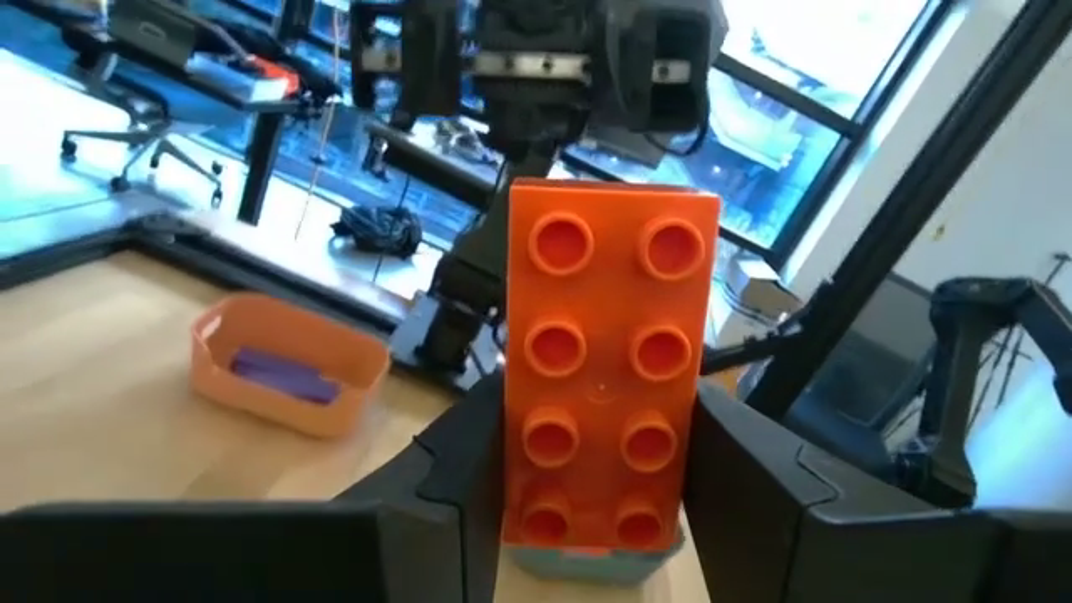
direct distance the purple block at x=283, y=367–the oblong red-orange block at x=603, y=350 (millimeters):
500
closer: the oblong red-orange block at x=603, y=350 or the purple block at x=283, y=367:
oblong red-orange block
width of the oblong red-orange block at x=603, y=350 in scene (millimeters):
31
longest side of the oblong red-orange block at x=603, y=350 (millimeters):
64
